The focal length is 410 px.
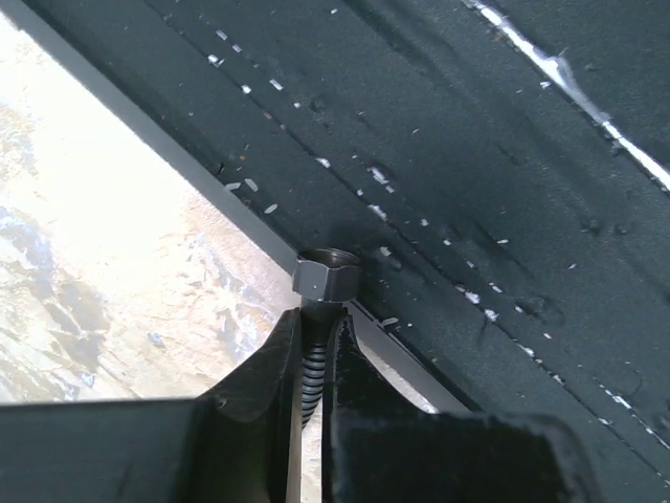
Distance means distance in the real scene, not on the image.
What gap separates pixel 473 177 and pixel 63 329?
19.7 centimetres

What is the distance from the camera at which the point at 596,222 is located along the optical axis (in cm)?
11.3

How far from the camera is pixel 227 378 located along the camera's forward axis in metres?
0.086

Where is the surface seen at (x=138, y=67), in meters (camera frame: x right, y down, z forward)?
(-0.071, -0.065, 0.141)

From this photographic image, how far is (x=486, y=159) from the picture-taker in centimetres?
11.6

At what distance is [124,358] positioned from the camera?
18.9 cm

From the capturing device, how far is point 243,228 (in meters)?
0.152

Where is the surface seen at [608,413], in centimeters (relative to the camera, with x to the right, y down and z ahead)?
(8.8, 5.2, 13.2)

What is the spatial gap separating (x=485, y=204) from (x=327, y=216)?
53 millimetres

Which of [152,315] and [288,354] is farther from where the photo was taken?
[152,315]

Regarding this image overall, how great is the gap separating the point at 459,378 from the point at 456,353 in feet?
0.034

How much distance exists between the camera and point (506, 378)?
0.475 feet

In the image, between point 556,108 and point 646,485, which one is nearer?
point 556,108

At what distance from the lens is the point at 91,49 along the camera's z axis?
14.4 centimetres

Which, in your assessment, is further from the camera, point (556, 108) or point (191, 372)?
point (191, 372)

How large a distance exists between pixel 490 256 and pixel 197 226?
0.348ft

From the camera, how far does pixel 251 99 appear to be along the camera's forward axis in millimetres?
131
